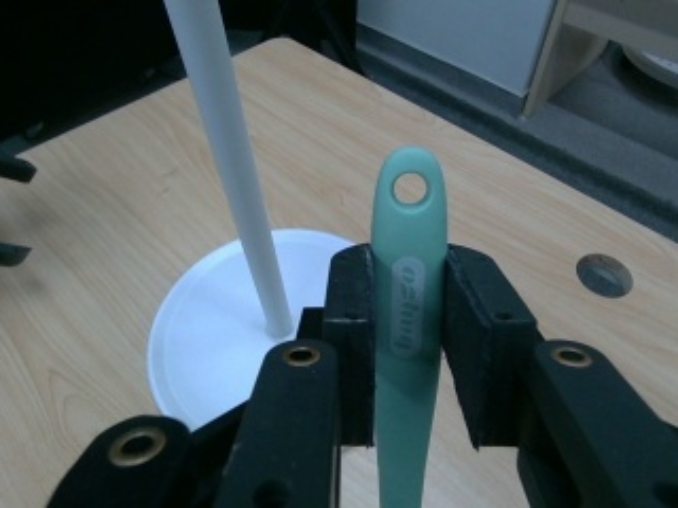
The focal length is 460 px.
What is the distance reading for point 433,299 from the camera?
4.08 inches

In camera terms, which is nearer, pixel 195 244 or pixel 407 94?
pixel 195 244

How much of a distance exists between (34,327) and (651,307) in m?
0.52

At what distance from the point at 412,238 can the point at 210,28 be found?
0.13m

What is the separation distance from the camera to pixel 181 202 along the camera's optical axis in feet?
1.56

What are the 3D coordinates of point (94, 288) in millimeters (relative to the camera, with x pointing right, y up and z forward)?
(-212, -30, 413)

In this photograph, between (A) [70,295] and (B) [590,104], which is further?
(B) [590,104]

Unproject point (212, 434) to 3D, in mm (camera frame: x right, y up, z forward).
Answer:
(-18, -26, 66)

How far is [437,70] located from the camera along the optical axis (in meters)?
1.63

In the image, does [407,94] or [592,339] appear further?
[407,94]

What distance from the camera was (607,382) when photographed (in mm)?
61

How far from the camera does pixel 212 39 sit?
17.7 cm

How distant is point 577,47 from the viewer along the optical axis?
1.48 metres

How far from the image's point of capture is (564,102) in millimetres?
1563

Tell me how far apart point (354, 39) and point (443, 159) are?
1.37 metres

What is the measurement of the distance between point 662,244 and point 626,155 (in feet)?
3.84

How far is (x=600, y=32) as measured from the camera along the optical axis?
1.20 metres

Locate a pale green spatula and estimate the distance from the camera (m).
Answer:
(405, 318), 0.105 m
